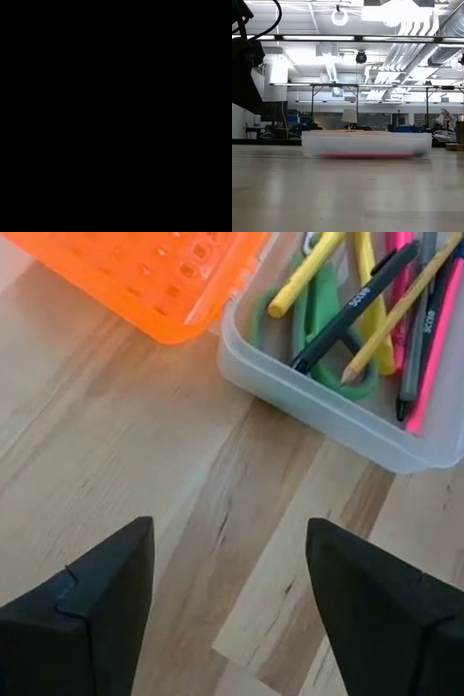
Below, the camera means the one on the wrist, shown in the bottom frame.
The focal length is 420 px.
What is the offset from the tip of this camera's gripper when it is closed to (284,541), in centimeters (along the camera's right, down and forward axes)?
(2.3, 1.7, 9.2)

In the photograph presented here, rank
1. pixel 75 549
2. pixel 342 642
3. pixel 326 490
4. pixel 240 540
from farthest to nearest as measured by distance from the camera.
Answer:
pixel 326 490, pixel 240 540, pixel 75 549, pixel 342 642

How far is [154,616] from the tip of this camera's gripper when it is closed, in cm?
8.5

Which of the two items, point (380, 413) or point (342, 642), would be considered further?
point (380, 413)

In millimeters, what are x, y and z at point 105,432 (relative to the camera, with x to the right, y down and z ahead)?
(-60, -15, 192)

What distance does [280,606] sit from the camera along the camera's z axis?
0.191m

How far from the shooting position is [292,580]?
19.7cm

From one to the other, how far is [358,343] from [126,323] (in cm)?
12.8

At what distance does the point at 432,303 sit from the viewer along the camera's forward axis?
0.271 metres

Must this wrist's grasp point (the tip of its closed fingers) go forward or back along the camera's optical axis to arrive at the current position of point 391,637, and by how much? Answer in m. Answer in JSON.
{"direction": "back", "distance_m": 0.040}

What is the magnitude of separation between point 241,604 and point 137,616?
111mm

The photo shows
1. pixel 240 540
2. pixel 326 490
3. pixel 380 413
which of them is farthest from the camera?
pixel 380 413

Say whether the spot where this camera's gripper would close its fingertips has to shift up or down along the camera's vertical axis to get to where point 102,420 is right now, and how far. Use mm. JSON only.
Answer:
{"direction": "up", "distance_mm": 41}

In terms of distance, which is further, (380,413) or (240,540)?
(380,413)

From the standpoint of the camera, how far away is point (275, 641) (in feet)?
0.609

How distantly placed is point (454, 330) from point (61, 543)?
261mm

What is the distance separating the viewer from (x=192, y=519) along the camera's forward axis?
0.630ft

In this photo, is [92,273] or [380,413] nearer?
[92,273]

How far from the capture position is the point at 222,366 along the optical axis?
209mm

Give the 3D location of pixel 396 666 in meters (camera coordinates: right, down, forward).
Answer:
(0.026, 0.033, 0.069)

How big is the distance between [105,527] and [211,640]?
0.219 feet

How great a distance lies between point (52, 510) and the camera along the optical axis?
0.572 ft

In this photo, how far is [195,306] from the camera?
0.222 meters

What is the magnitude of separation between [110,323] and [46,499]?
9.7cm

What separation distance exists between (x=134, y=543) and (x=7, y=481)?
116 mm

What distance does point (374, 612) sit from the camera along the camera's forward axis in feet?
0.246

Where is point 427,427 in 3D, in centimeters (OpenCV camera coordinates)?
(10.7, -2.0, 24.0)
